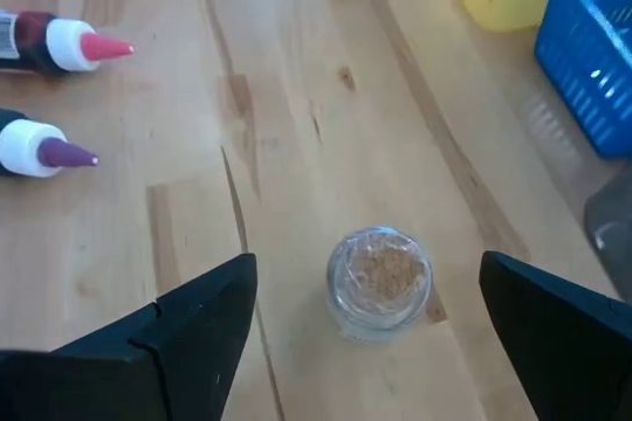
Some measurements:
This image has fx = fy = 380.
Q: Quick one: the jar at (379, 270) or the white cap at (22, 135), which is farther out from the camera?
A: the white cap
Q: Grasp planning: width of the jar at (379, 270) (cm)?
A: around 3.6 cm
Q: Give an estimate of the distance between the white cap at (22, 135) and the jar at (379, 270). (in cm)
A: around 18.4 cm
